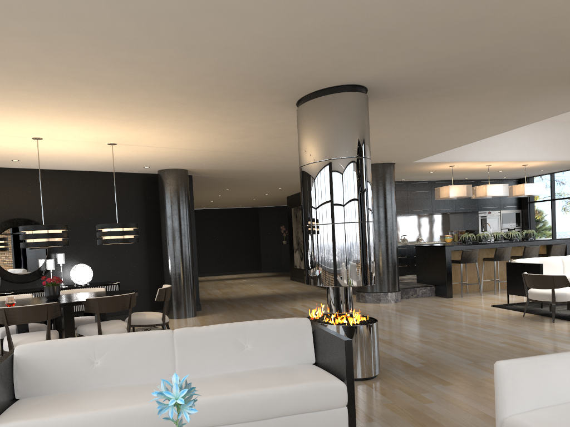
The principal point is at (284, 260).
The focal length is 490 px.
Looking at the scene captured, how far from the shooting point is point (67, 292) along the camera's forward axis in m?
6.90

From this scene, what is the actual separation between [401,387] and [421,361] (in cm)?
96

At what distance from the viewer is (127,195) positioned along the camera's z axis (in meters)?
9.04

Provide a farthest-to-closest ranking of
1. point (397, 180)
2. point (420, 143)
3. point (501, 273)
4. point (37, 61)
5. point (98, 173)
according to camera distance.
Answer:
point (397, 180), point (501, 273), point (98, 173), point (420, 143), point (37, 61)

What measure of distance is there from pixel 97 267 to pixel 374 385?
19.8 ft

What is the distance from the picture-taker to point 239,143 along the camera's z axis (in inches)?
270

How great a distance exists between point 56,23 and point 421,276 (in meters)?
9.17

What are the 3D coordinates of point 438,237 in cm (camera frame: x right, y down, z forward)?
(439, -66, 1408)

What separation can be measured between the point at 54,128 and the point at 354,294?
7556 millimetres

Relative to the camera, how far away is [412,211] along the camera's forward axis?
13.1 metres

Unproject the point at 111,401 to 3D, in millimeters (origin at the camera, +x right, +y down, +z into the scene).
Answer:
(-970, 785, 2741)

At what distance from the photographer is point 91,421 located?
253 centimetres

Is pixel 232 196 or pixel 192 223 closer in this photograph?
pixel 192 223

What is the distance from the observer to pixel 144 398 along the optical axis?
2.75m

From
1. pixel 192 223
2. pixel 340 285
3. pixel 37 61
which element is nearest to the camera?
pixel 37 61

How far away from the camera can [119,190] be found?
29.4 ft

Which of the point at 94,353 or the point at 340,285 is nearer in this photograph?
the point at 94,353

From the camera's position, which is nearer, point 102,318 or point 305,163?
point 305,163

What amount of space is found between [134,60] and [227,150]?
148 inches

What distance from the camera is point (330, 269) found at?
4.62m

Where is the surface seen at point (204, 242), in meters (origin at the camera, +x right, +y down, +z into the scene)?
(-3.25, -0.72, 19.85)

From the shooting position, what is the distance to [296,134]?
651 cm

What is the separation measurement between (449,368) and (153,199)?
6484 mm
